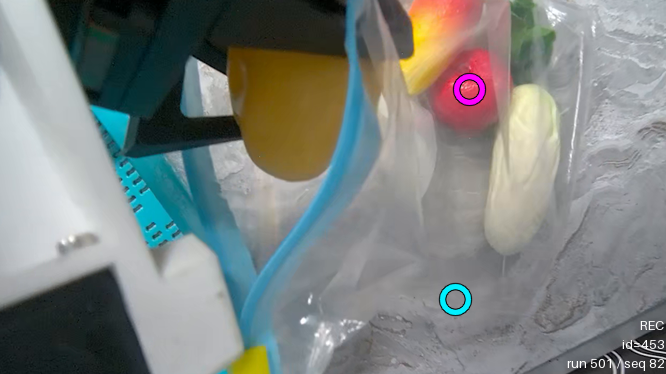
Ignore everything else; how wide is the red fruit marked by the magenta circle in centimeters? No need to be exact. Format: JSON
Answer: {"estimate_cm": 5}
